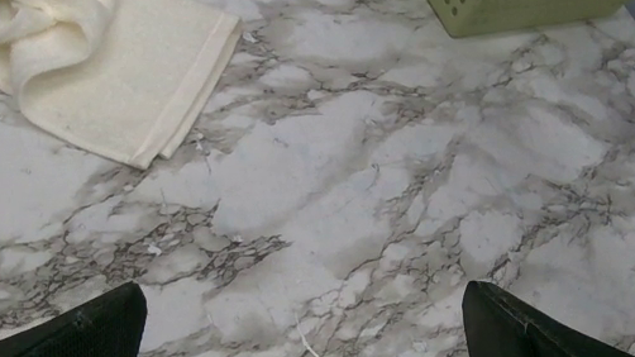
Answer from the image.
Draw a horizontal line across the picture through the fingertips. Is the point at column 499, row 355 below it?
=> yes
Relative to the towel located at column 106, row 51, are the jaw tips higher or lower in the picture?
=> lower
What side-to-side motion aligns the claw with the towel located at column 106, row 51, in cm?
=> left 15.1 centimetres
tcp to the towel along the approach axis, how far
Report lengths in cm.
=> about 26.8 centimetres
